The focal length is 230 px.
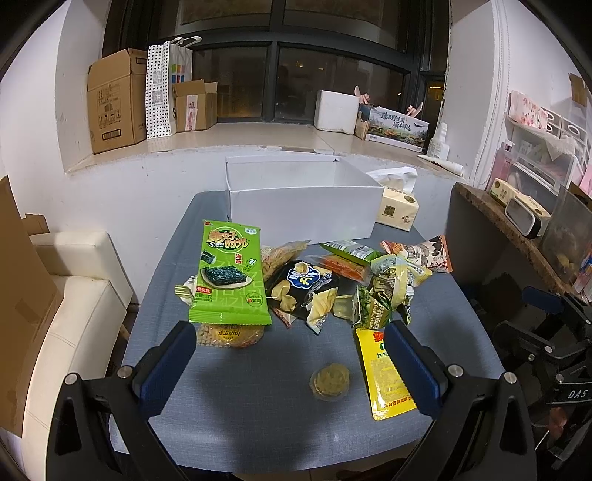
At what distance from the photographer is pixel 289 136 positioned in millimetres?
661

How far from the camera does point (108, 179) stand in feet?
1.650

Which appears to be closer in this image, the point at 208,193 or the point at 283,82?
the point at 208,193

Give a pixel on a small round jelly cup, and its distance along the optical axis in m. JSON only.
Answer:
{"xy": [330, 381], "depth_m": 0.226}

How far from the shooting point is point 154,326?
261 mm

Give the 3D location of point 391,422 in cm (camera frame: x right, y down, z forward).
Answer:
(11.4, 19.1, 19.0)

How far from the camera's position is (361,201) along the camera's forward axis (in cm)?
40.0

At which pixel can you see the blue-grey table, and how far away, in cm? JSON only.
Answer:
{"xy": [240, 399], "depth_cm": 20.8}

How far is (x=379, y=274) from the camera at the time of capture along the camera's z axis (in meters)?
0.313

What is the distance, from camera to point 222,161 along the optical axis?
1.770 feet

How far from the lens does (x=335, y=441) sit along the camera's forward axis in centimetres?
17.7

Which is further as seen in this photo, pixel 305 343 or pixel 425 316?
pixel 425 316

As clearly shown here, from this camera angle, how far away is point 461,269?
918 mm

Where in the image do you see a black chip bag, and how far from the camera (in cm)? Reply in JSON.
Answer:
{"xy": [303, 288], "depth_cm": 26.4}

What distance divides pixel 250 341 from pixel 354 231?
0.301 meters

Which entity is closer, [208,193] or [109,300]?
[208,193]

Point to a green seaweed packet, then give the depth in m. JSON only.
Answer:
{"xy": [229, 273], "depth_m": 0.232}

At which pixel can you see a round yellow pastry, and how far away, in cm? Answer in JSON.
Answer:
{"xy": [229, 335], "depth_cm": 24.7}

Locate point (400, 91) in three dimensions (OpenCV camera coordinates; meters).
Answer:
(0.569, -0.862, 0.861)

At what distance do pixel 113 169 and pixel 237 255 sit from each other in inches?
23.19

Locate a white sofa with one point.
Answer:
[74, 296]

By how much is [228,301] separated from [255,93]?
1.038m

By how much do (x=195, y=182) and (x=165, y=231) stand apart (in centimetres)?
20.2
